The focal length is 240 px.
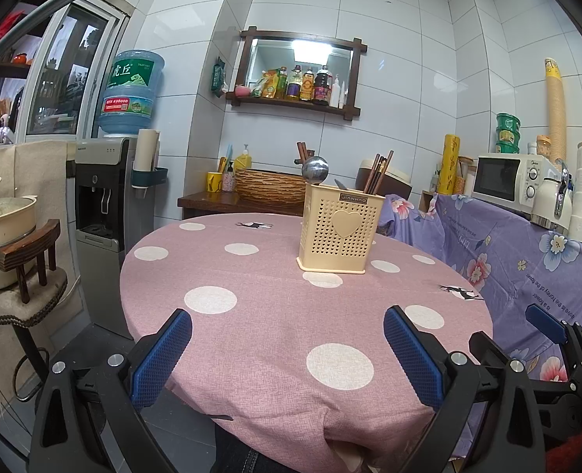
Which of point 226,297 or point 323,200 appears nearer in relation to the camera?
point 226,297

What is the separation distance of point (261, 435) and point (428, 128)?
5.410 ft

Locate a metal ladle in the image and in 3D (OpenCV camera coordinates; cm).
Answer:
[315, 170], at (4.2, -11.2, 39.7)

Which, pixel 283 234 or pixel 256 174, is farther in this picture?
pixel 256 174

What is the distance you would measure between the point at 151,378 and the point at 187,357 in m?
0.150

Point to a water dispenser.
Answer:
(104, 197)

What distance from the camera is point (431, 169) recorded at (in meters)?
1.304

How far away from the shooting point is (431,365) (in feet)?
0.213

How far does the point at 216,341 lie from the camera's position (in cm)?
22.4

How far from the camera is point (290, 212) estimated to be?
95.0 cm

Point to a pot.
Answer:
(2,221)

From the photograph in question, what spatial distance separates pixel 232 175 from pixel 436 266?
3.459ft

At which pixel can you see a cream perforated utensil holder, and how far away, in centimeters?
(339,233), 42.1 centimeters

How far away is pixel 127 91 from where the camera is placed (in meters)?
0.673

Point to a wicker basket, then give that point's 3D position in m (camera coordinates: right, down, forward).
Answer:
(268, 185), at (-0.092, -0.207, 0.958)

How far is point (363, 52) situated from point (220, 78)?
88.9 cm

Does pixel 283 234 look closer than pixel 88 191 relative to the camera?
Yes

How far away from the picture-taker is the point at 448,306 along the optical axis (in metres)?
0.356

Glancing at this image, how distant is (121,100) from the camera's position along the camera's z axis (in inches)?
26.55

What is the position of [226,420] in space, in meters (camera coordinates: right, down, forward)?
(-0.054, 0.154, 0.153)

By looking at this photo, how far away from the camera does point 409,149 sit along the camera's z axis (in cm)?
128.2

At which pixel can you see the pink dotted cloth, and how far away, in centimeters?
(271, 311), 30.0 centimeters

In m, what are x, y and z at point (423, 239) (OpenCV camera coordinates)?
(0.560, 0.010, 0.905)
